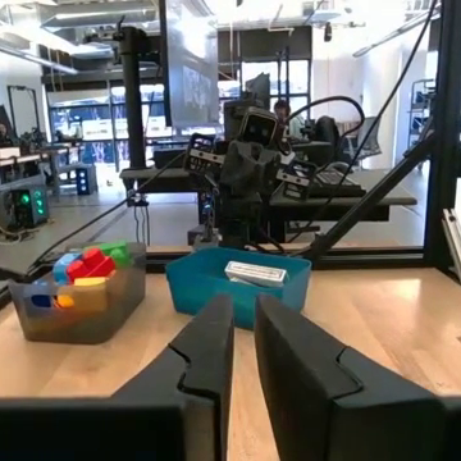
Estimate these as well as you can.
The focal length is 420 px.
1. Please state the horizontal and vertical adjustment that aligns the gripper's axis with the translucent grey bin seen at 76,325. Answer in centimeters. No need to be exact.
Go 17 centimeters left and 23 centimeters down.
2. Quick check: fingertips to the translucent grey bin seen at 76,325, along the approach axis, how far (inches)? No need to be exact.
Still 14 inches.
